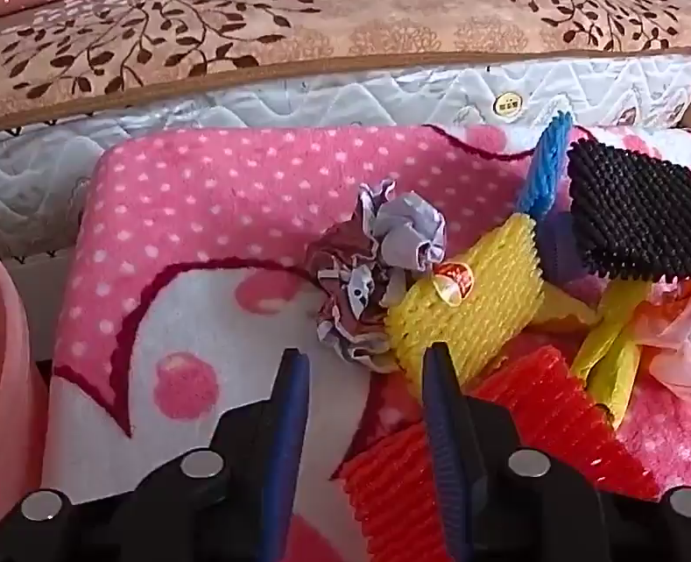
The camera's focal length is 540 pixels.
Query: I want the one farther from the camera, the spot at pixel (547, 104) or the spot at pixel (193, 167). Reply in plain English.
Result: The spot at pixel (547, 104) is further away.
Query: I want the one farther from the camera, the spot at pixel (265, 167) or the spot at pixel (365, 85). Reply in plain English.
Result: The spot at pixel (365, 85) is further away.
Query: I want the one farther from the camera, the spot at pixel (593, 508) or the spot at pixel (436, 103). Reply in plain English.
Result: The spot at pixel (436, 103) is further away.
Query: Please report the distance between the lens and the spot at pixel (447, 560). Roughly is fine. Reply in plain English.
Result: Around 6 inches.
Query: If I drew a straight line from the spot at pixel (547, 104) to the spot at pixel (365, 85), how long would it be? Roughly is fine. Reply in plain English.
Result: I'd say 11 inches.
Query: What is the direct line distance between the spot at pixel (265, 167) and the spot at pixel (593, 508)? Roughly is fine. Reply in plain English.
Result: approx 12 inches
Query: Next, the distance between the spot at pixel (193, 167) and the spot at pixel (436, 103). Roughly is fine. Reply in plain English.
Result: My estimate is 15 inches.
